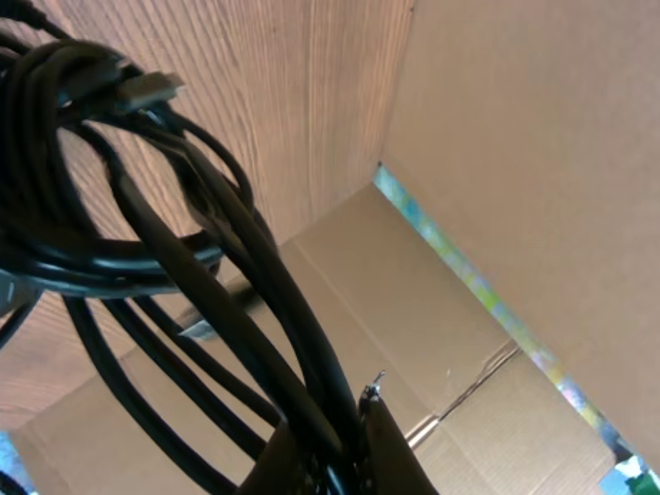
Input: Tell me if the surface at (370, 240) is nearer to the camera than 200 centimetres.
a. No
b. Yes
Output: b.
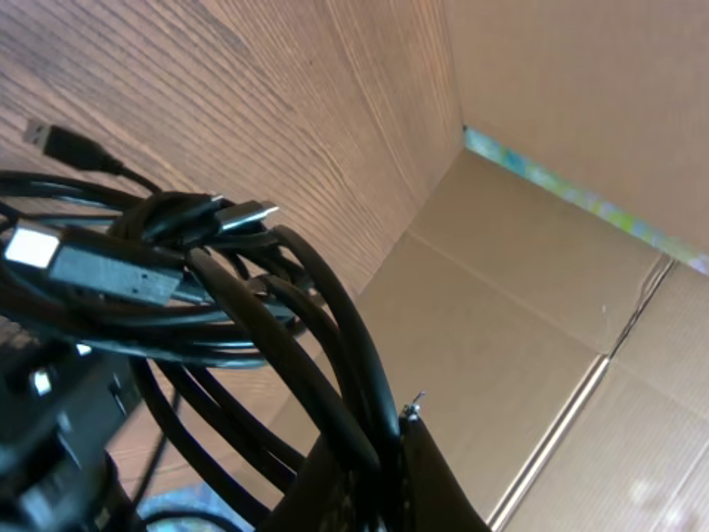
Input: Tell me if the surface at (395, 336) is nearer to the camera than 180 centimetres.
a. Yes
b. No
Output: a.
